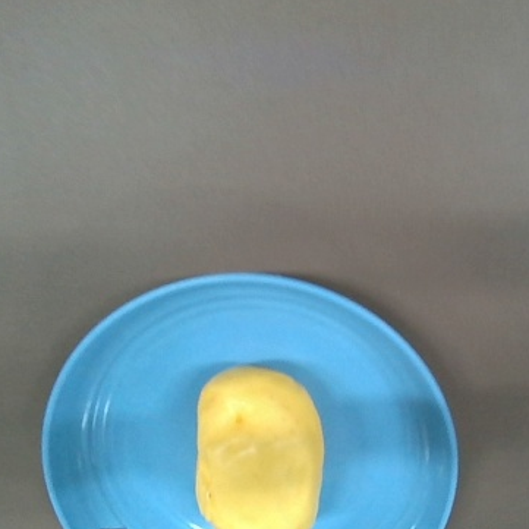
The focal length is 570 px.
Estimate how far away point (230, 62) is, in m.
0.23
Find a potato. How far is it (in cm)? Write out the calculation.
Pixel: (261, 438)
Opposite edges: (198, 461), (323, 461)
Size in the image = 323 - 198 = 125 px
Physical size ≈ 5.5 cm
Depth = focal length × physical size / size in the image = 570 × 5.5 / 125 = 25.1 cm
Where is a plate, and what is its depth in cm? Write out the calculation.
Pixel: (120, 418)
Opposite edges: (43, 454), (456, 454)
Size in the image = 456 - 43 = 413 px
Physical size ≈ 19.7 cm
Depth = focal length × physical size / size in the image = 570 × 19.7 / 413 = 27.2 cm
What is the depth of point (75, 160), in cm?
24.7
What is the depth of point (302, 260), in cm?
26.1
